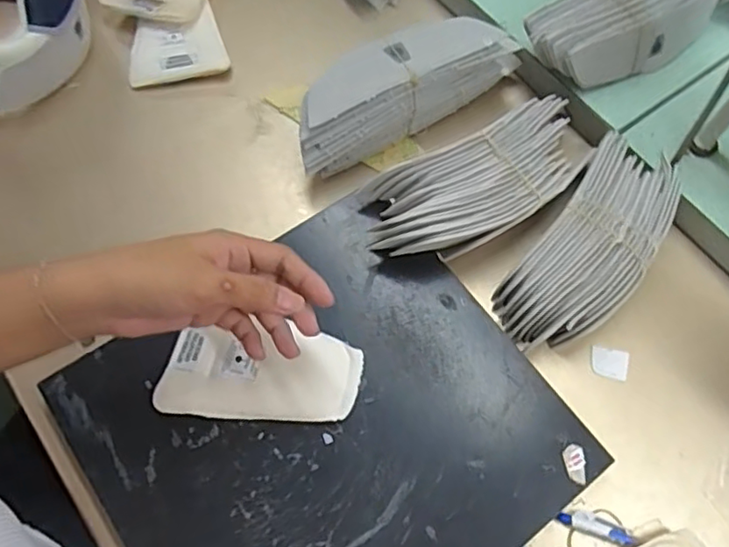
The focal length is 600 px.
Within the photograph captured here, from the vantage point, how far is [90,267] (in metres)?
0.349

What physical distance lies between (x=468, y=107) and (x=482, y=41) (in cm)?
8.2

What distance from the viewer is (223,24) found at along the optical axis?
0.632 meters

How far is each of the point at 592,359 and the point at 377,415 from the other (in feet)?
0.604

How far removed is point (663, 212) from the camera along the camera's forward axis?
1.537 feet

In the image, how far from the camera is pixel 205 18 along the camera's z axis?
622mm

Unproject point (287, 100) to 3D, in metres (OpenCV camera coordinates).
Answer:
(-0.072, -0.168, 0.595)

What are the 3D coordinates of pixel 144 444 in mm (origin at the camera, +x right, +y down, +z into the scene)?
(-154, 122, 443)

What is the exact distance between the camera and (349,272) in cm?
49.5

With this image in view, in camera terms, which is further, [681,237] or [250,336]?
[681,237]

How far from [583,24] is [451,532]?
43.7 centimetres

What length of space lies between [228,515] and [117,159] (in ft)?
1.078

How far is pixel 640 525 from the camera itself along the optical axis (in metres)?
0.424

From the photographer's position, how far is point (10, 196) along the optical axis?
55.9 cm

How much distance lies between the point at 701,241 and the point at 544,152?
0.159 m

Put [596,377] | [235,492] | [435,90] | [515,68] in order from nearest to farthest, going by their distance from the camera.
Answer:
[235,492]
[596,377]
[435,90]
[515,68]

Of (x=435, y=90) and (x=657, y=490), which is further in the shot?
(x=435, y=90)

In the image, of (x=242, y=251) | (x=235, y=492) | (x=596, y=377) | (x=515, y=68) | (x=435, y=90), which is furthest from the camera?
(x=515, y=68)

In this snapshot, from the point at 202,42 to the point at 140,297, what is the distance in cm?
35.5

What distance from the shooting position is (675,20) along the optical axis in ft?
1.731

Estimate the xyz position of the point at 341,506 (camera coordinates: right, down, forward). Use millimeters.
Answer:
(-15, 162, 420)

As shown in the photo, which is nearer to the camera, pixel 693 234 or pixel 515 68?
pixel 693 234

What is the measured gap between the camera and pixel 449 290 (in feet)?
1.602
